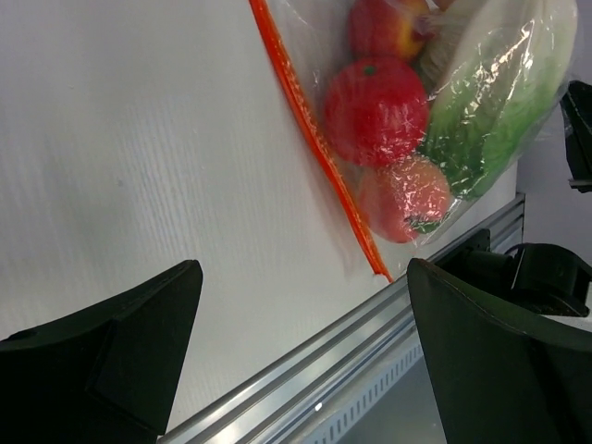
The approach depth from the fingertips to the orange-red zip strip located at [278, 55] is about seven inches.
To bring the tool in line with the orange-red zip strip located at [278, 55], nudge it left.
